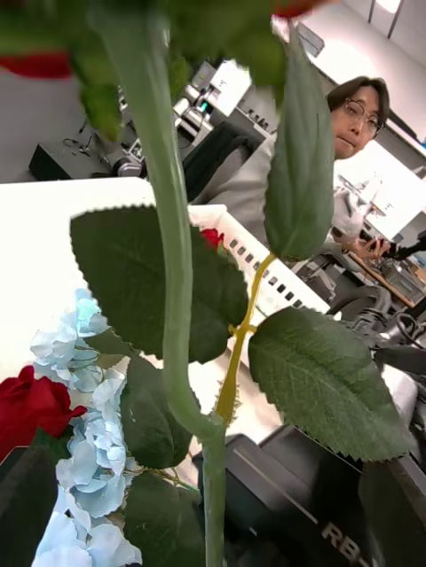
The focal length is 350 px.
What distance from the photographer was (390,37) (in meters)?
4.710

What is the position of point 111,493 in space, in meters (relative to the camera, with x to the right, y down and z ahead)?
(-0.073, 0.154, 0.252)

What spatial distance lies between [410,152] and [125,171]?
456.5 centimetres

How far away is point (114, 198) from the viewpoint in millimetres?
768

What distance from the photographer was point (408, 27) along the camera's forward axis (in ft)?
14.206

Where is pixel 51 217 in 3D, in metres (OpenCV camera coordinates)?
(-0.266, -0.111, 0.577)

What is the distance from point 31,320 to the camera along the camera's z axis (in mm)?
407

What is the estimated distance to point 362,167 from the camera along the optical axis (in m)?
2.413

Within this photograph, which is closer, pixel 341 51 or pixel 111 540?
pixel 111 540

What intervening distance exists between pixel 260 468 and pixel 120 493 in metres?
0.142

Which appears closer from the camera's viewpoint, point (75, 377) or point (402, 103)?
point (75, 377)

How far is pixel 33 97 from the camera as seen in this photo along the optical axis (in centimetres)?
303.1

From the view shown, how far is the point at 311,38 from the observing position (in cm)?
487.0

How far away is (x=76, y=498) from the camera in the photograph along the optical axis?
24.9cm

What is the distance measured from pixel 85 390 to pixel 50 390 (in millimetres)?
93

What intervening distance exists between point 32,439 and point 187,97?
200.1 centimetres

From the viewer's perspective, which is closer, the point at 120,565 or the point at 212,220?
the point at 120,565

